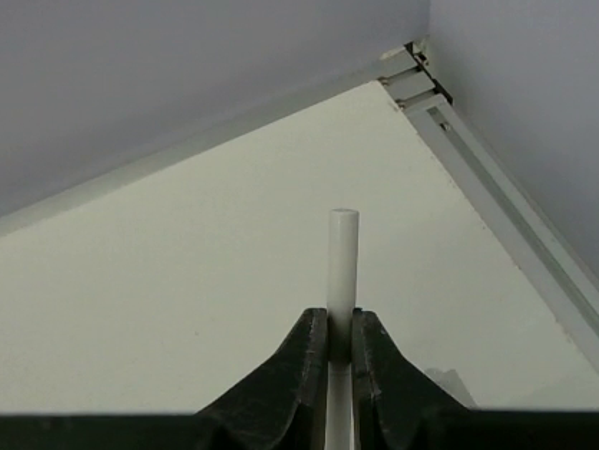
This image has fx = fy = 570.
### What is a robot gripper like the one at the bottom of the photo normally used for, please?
It is normally used for grasping, holding and moving objects.

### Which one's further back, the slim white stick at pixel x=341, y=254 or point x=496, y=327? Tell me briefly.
Point x=496, y=327, it's more distant.

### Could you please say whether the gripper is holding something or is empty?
The gripper is holding something between its two fingers.

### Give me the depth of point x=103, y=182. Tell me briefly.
444 mm.

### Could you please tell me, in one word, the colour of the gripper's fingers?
Black

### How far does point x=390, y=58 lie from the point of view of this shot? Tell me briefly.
Roughly 477 mm.

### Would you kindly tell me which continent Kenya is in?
Kenya is in Africa.

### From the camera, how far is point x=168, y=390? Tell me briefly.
I'd say 335 mm.

